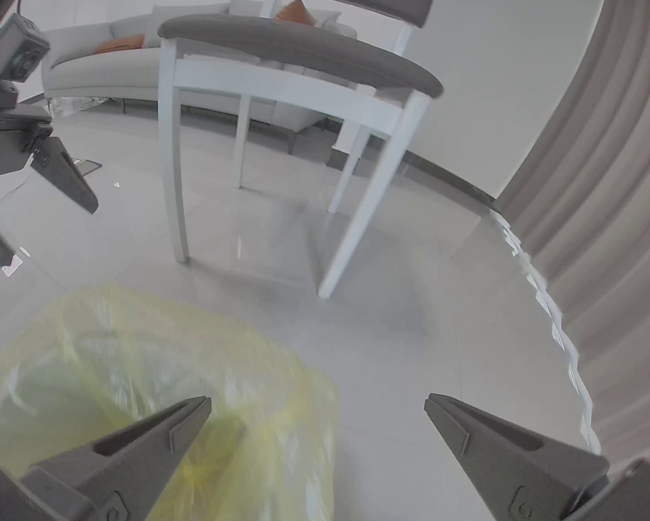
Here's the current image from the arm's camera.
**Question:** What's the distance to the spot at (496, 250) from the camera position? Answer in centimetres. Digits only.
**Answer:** 110.8

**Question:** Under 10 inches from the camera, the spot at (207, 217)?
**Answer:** No

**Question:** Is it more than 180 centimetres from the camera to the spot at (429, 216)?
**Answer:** No

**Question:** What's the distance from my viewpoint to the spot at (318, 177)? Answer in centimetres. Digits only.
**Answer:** 98.4

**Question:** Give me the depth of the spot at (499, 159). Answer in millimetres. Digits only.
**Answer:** 1454

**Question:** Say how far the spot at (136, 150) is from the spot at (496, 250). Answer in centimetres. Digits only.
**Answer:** 180.2

